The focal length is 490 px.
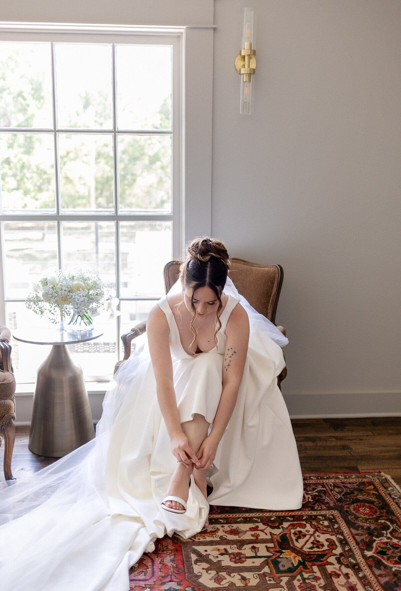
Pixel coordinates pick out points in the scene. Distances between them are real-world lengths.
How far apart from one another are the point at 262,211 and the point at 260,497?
1568 mm

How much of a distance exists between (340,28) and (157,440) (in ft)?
7.86

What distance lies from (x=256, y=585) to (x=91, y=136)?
2379 mm

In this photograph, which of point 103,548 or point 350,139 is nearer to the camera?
point 103,548

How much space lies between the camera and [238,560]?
5.87 ft

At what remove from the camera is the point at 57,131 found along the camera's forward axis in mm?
2797

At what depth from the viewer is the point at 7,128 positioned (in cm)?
278

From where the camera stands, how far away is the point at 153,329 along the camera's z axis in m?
2.07

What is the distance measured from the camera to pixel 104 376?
3.06 metres

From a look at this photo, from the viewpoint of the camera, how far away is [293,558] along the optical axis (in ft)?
5.91

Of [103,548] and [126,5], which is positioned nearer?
[103,548]

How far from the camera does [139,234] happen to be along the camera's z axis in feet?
9.66

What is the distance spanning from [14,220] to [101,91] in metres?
0.90

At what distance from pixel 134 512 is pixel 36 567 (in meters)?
0.43

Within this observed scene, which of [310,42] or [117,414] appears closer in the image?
[117,414]

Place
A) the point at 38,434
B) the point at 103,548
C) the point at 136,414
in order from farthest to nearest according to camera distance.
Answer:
the point at 38,434 → the point at 136,414 → the point at 103,548

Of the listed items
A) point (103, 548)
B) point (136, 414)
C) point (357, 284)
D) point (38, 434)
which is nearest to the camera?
point (103, 548)

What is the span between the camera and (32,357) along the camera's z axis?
303 cm

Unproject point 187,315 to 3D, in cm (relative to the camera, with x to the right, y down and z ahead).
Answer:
(-6, 9, 211)

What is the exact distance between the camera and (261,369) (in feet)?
7.17

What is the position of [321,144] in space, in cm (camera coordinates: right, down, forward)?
(70, -88, 284)

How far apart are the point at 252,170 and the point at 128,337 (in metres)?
1.21

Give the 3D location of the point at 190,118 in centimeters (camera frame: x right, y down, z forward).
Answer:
(-5, -98, 272)
